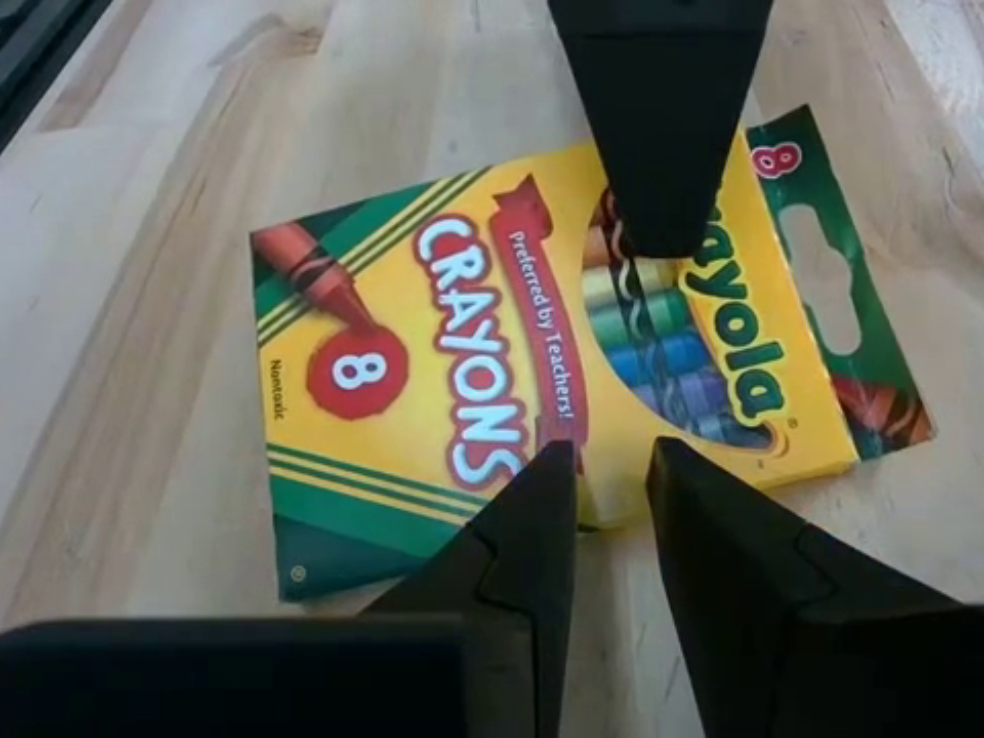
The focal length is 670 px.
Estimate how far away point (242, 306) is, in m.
0.14
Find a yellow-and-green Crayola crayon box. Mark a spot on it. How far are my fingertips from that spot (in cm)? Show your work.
Where the fingertips would meet: pixel (629, 477), depth: about 10.9 cm
Yellow-and-green Crayola crayon box: pixel (470, 331), depth: about 11.4 cm
Forward = object depth - fingertip depth = 11.4 - 10.9 = 0.5 cm
Right of the fingertips: about -2.7 cm
Down from the fingertips: about -2.4 cm
Straight-line distance = sqrt(forward^2 + right^2 + down^2) = sqrt(0.5^2 + (-2.7)^2 + (-2.4)^2) = 3.6 cm
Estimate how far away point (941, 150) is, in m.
0.14
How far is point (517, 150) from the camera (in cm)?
15.7
